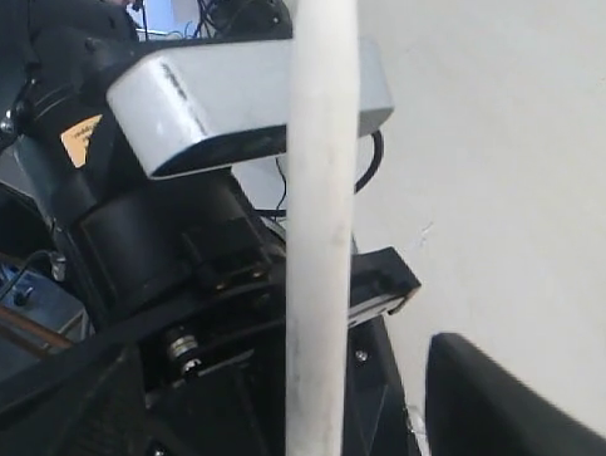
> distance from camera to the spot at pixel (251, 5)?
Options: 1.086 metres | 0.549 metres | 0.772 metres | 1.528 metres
1.086 metres
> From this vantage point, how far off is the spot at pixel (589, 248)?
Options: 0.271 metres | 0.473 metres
0.473 metres
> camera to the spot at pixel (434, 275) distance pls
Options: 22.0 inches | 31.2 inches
22.0 inches
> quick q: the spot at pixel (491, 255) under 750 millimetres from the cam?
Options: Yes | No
Yes
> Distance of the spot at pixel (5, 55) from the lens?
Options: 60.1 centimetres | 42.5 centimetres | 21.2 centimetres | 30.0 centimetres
21.2 centimetres
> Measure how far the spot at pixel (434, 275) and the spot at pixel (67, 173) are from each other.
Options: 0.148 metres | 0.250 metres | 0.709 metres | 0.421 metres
0.421 metres
